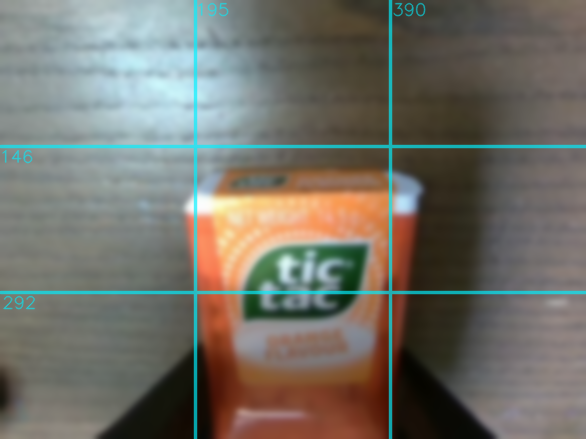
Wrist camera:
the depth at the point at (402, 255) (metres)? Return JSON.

{"result_m": 0.075}

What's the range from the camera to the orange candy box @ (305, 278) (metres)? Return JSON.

{"result_m": 0.077}

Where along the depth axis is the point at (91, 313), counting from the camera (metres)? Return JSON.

{"result_m": 0.094}

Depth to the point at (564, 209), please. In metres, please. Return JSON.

{"result_m": 0.085}

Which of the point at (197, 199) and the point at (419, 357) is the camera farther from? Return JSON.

{"result": "point at (419, 357)"}

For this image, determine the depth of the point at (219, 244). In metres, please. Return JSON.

{"result_m": 0.076}

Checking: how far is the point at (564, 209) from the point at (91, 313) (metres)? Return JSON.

{"result_m": 0.099}

